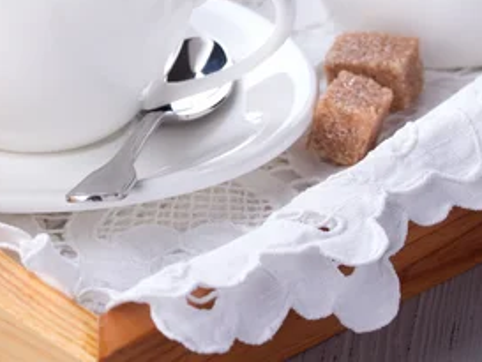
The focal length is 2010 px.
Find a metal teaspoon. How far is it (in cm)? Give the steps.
Pixel: (152, 119)
Edge pixels: (87, 202), (221, 48)
Apparent size = √((221 − 87)² + (202 − 48)²) = 204 px
Actual size ≈ 5.6 cm
Distance = focal length × actual size ÷ apparent size = 2010 × 5.6 ÷ 204 = 55.2 cm
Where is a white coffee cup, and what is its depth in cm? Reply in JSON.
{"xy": [52, 29], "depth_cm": 51.8}
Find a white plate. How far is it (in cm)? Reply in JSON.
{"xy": [52, 177], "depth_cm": 53.0}
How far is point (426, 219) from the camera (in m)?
0.495
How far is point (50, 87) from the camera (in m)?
0.528
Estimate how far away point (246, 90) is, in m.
0.572
